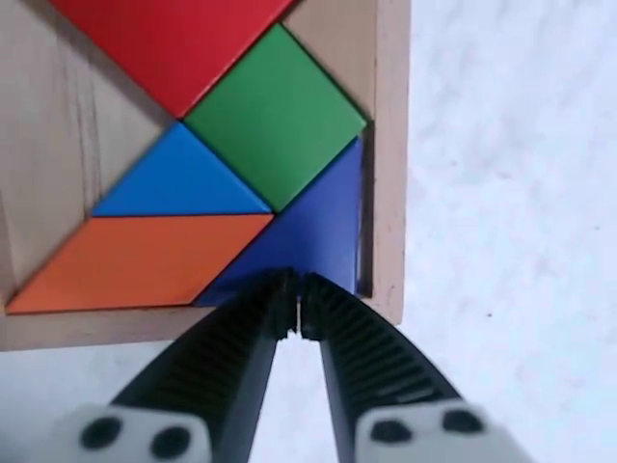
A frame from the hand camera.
what depth is the spot at pixel (68,22) at
Use centimetres.
around 11.0 cm
What's the distance from my viewpoint to the dark blue triangle located at (309,242)? Use centimetres.
around 12.2 cm
i need the depth for the spot at pixel (306,202)
Use centimetres.
around 11.9 cm
Find out if the spot at pixel (129,134) is farther than 20 cm from the camera
Yes or no?
no
Say the depth of the spot at pixel (589,47). Use centimetres.
around 13.2 cm
Could you estimate how far the spot at pixel (492,198) is from the camera? Use centimetres.
around 13.4 cm
depth from camera for the spot at pixel (508,298)
Use centimetres.
around 13.9 cm
Guess how far the spot at pixel (576,78) is from the lens. Use centimetres.
around 13.2 cm
